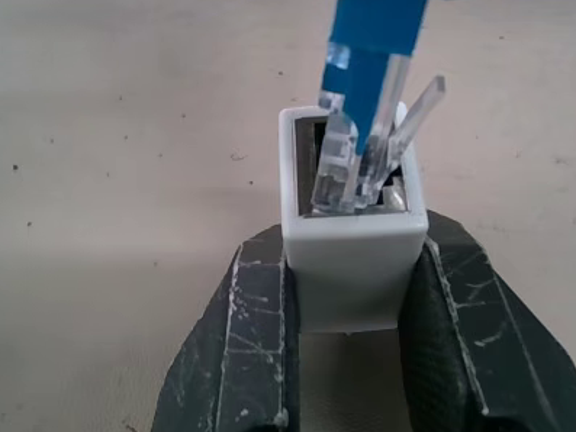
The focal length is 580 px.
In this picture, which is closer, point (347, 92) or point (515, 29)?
point (347, 92)

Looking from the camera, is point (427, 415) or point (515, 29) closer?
point (427, 415)

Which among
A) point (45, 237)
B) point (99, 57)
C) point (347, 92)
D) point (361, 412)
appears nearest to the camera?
point (347, 92)

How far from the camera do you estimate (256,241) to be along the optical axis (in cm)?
8.7

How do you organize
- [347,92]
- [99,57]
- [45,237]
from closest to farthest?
[347,92], [45,237], [99,57]

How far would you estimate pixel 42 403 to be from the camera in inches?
3.51

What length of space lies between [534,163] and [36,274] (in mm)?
93

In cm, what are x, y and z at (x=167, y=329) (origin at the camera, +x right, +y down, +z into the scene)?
(-1.9, 1.8, 9.3)

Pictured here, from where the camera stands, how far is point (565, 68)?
0.389 feet

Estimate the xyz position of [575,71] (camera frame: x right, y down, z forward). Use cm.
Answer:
(6.0, -3.0, 11.8)

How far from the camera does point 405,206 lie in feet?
0.249

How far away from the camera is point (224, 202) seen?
4.15 inches

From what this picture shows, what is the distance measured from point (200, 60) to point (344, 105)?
0.069 metres

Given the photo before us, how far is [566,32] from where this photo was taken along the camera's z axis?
0.405 feet

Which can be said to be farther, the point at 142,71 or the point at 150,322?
the point at 142,71

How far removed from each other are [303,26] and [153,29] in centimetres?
3.5

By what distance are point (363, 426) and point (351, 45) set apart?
5.4 cm

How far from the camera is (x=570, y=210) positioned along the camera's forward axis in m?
0.102

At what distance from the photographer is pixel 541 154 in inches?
4.26

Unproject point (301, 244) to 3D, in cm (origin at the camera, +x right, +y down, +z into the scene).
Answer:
(0.2, 0.4, 7.5)

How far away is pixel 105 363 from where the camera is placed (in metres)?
0.092

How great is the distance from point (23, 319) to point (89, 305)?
0.037 feet
